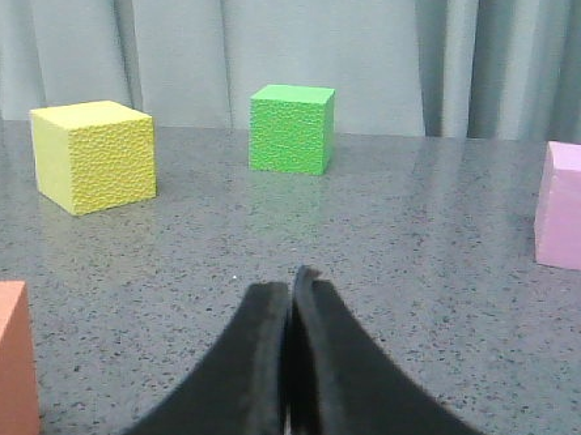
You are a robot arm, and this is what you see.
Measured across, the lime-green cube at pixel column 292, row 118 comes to 7 cm.
